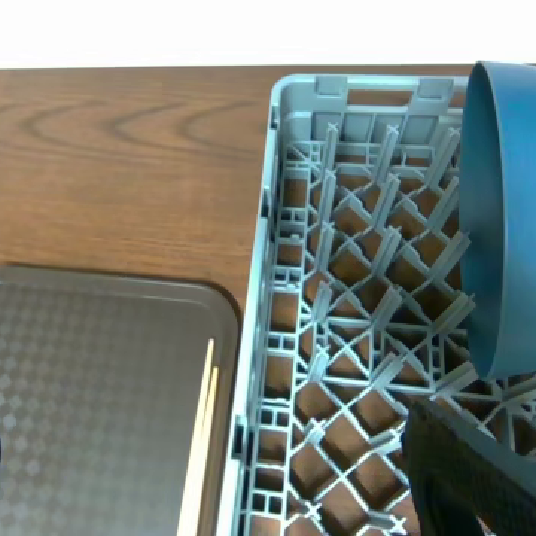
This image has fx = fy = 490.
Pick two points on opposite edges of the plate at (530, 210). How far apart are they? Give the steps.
True size ≈ 16.5 cm
Opposite edges: (533, 66), (533, 371)
Apparent size = 371 - 66 = 305 px
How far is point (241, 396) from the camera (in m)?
0.337
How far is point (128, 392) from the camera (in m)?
0.448
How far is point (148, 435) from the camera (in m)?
0.429
